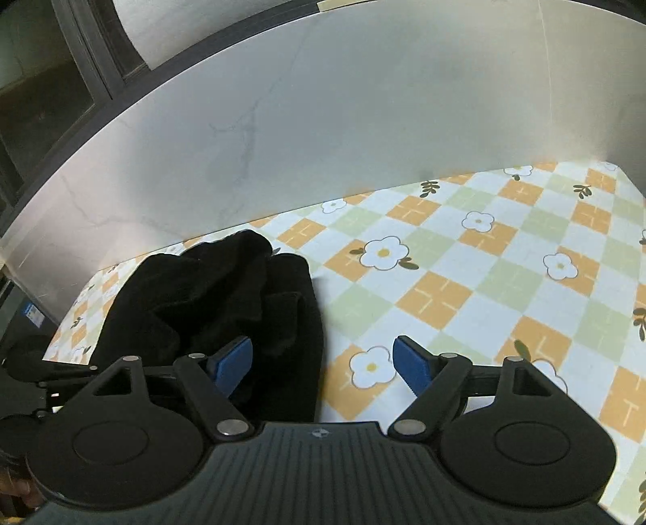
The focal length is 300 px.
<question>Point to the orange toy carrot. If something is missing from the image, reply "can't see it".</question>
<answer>can't see it</answer>
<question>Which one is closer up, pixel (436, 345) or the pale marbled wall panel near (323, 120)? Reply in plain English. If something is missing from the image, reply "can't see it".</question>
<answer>Of pixel (436, 345) and the pale marbled wall panel near (323, 120), the one in front from the camera's view is pixel (436, 345).</answer>
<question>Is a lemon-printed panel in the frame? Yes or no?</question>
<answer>no</answer>
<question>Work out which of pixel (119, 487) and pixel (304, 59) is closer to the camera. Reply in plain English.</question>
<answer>Comparing pixel (119, 487) and pixel (304, 59), the smaller distance from the camera belongs to pixel (119, 487).</answer>
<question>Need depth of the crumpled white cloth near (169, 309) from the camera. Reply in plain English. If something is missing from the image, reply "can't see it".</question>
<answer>can't see it</answer>
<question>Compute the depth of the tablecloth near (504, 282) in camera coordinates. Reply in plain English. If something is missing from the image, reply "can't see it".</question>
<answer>The tablecloth near (504, 282) is at a depth of 0.247 meters.</answer>
